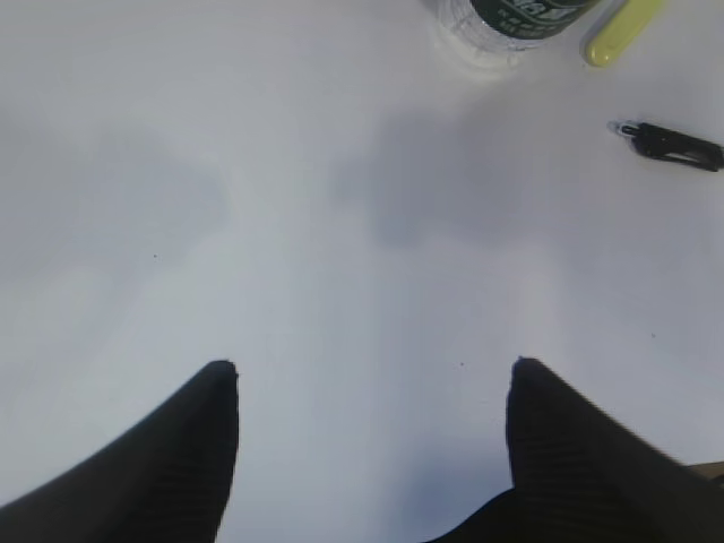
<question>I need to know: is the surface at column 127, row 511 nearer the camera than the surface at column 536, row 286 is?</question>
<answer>Yes.</answer>
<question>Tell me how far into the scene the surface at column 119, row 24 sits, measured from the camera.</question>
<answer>25.6 cm.</answer>
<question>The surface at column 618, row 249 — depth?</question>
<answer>29.2 cm.</answer>
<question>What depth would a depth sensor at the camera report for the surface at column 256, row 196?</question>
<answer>26.6 cm.</answer>
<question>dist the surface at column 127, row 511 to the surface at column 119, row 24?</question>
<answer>24.6 cm.</answer>
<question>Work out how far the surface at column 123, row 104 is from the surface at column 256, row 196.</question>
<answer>7.2 cm.</answer>
